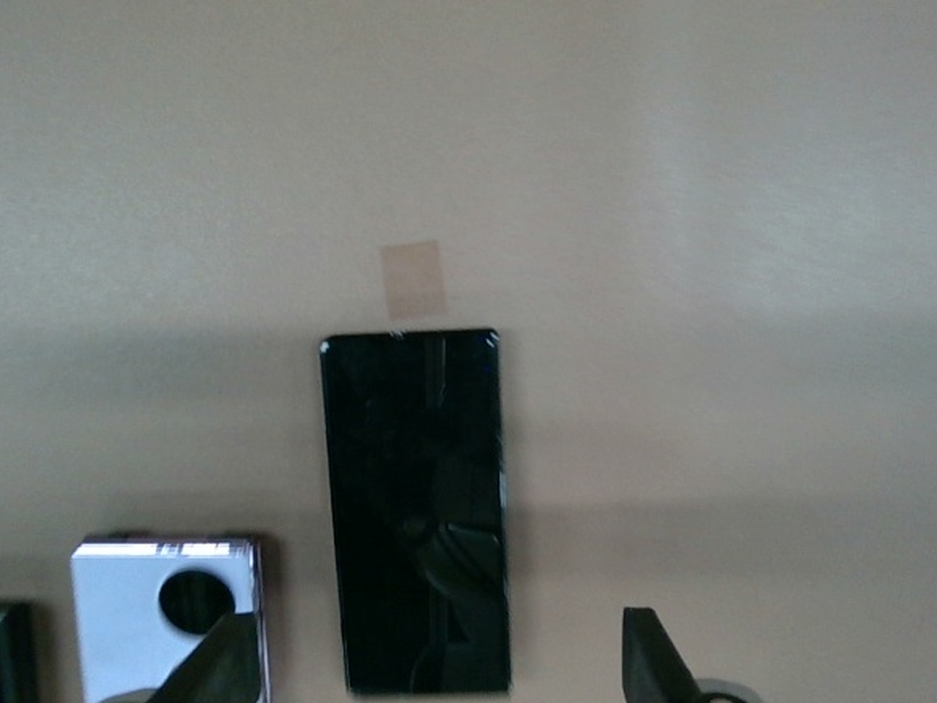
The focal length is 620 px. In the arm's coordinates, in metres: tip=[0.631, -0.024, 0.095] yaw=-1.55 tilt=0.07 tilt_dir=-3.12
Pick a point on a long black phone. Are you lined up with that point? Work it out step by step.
Long black phone: pixel (417, 511)
Going straight down, the gripper lands at: (457, 506)
Gap right in the image ≈ -0.016 m
Gap up in the image ≈ -0.002 m
Image right, in the arm's axes = (cos(yaw), sin(yaw)) = (cos(-1.55), sin(-1.55)) = (0.021, -1.000)
Image up, in the arm's axes = (-sin(yaw), cos(yaw)) = (1.000, 0.021)
Move = gap right × image right + gap up × image up = -0.016 × (0.021, -1.000) + (-0.002) × (1.000, 0.021) = (-0.002, 0.016) m
New position = tip + move = (0.631, -0.024) + (-0.002, 0.016) = (0.629, -0.008) m
Distance to move = √((-0.002)² + 0.016²) = 0.016 m
Lined up (within 0.02 m)? 0.016 < 0.02, so yes
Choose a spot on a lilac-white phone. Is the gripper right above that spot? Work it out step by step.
Lilac-white phone: pixel (137, 613)
Going straight down, the gripper lands at: (457, 506)
Gap right in the image ≈ -0.135 m
Gap up in the image ≈ -0.044 m
Image right, in the arm's axes = (cos(yaw), sin(yaw)) = (cos(-1.55), sin(-1.55)) = (0.021, -1.000)
Image up, in the arm's axes = (-sin(yaw), cos(yaw)) = (1.000, 0.021)
Move = gap right × image right + gap up × image up = -0.135 × (0.021, -1.000) + (-0.044) × (1.000, 0.021) = (-0.047, 0.134) m
New position = tip + move = (0.631, -0.024) + (-0.047, 0.134) = (0.584, 0.110) m
Distance to move = √((-0.047)² + 0.134²) = 0.142 m
Lined up (within 0.02 m)? 0.142 ≥ 0.02, so no
